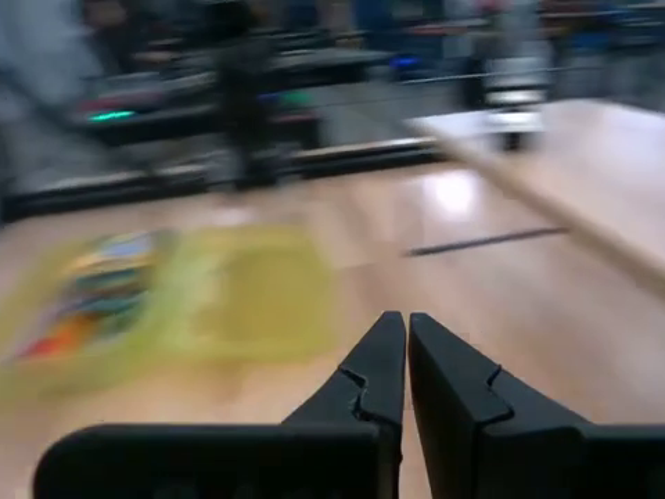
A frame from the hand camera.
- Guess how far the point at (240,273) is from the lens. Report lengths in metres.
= 0.489
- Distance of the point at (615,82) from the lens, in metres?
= 3.546
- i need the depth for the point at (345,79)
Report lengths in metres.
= 1.185
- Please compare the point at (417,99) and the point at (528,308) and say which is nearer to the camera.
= point at (528,308)
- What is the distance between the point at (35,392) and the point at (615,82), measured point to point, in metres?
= 4.378
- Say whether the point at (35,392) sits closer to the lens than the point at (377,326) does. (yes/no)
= No
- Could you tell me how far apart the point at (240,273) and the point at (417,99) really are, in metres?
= 3.833
